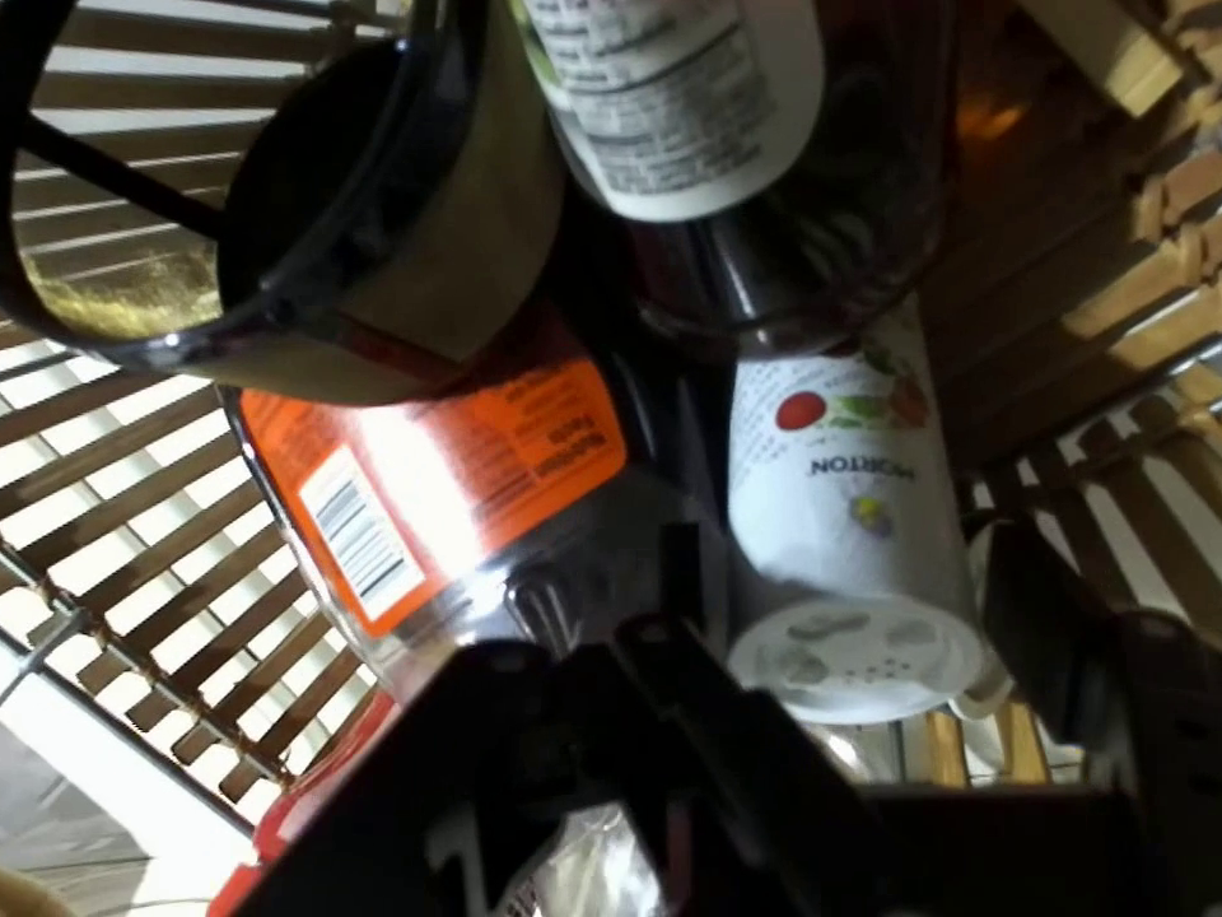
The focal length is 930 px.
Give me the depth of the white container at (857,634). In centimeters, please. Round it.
15 cm from the camera.
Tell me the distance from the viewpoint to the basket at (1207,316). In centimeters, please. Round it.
Depth: 20 cm.
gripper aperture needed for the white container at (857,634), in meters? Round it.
It measures about 0.04 m.
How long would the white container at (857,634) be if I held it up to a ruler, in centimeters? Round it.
I'd guess 7 cm.
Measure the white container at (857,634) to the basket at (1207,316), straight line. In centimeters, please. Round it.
About 11 cm.
